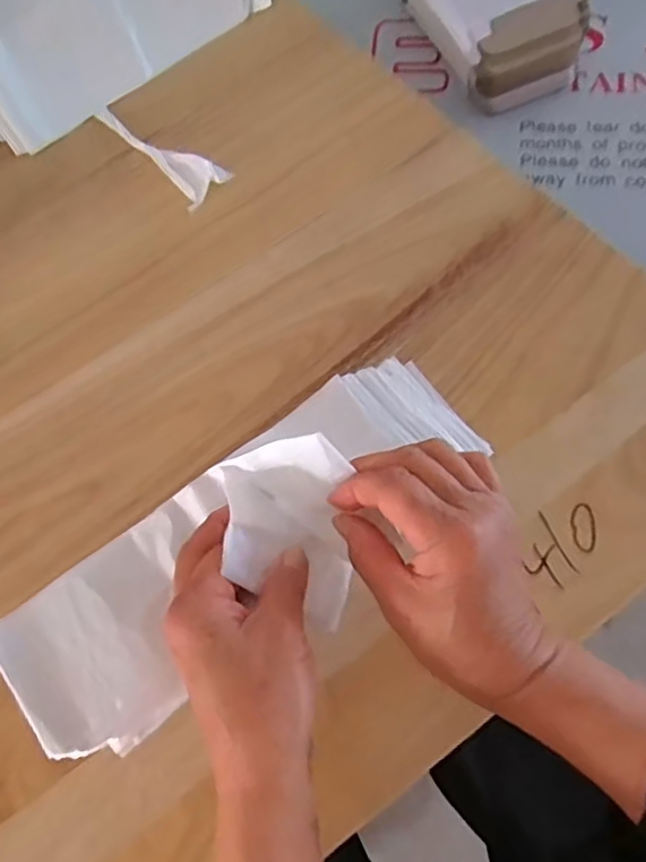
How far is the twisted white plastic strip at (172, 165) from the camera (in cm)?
53.0
